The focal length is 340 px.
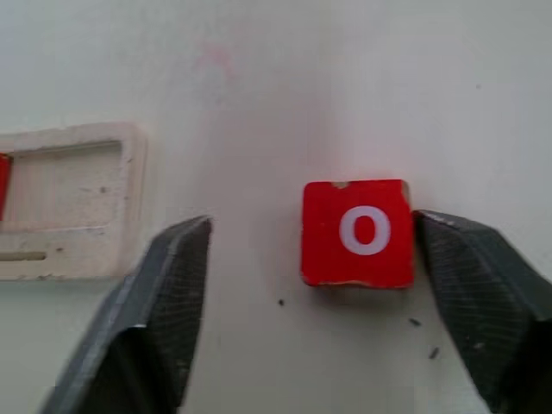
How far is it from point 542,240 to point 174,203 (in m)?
0.115

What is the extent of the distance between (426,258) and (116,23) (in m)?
0.160

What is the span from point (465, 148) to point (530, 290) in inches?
2.29

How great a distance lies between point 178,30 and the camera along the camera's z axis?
143 millimetres

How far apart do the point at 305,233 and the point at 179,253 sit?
3.9 cm

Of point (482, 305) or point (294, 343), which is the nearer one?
point (482, 305)

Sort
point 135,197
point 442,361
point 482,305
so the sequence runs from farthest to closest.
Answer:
1. point 135,197
2. point 442,361
3. point 482,305

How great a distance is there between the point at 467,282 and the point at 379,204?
3.2cm

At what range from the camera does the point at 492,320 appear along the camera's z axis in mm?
65

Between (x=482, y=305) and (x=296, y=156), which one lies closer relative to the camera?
(x=482, y=305)

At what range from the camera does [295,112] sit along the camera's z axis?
12.2cm

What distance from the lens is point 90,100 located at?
14.0 cm

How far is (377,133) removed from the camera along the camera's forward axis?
0.113m

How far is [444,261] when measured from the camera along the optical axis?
8.3cm

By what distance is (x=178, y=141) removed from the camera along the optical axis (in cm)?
12.8

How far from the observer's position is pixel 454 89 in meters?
0.112

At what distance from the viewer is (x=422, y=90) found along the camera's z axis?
11.4 centimetres

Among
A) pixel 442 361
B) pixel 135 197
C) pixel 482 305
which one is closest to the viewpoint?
pixel 482 305

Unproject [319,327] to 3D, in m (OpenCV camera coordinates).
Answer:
(0.014, 0.036, 0.101)

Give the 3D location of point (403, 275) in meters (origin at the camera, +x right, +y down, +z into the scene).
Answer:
(0.035, 0.018, 0.089)

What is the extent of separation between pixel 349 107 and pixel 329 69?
1.8cm

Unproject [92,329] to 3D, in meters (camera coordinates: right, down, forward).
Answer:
(-0.031, 0.021, 0.059)
